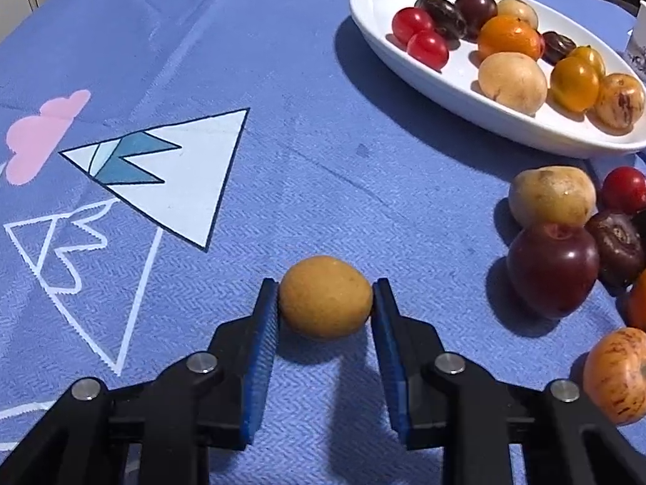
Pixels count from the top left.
depth to the blue tablecloth at (267, 66)	24 cm
depth to the small tan fruit at (325, 297)	11 cm
the small tan fruit at (325, 297) breadth	3 cm
point-to-point distance the blue tablecloth at (267, 66)–the small tan fruit at (325, 297)	18 cm
